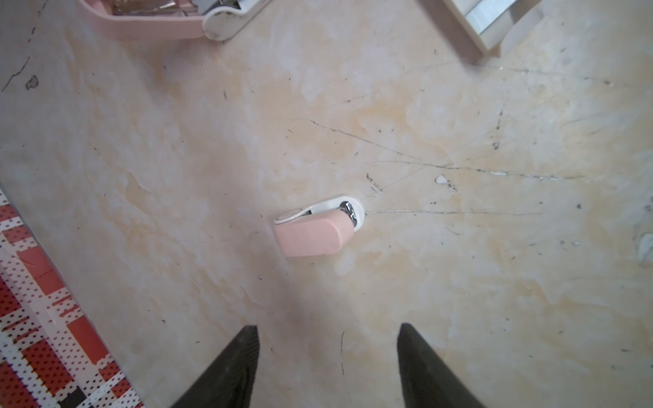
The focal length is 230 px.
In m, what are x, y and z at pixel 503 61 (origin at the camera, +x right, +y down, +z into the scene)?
(0.097, -0.074, 0.130)

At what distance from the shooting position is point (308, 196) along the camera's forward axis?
0.601ft

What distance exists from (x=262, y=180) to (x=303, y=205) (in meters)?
0.040

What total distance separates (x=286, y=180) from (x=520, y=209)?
0.162 metres

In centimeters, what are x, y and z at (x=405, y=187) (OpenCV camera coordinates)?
(5.2, -0.9, 16.2)

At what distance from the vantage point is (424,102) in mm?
145

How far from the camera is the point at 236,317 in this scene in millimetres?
241

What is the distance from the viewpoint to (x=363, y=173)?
0.549 ft

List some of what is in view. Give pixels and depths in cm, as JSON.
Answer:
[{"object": "smaller shut stapler", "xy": [310, 233], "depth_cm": 14.5}]

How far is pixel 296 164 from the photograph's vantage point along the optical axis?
17.9 cm

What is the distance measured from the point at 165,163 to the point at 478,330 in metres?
0.296

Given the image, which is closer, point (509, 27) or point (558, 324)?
point (509, 27)

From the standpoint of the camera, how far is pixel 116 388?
1.172 ft

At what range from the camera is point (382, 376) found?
21.2 cm

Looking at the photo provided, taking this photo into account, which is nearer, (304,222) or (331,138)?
(304,222)

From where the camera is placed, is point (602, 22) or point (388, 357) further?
point (388, 357)

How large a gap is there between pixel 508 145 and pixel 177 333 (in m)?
0.369

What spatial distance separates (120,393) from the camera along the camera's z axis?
0.358 meters
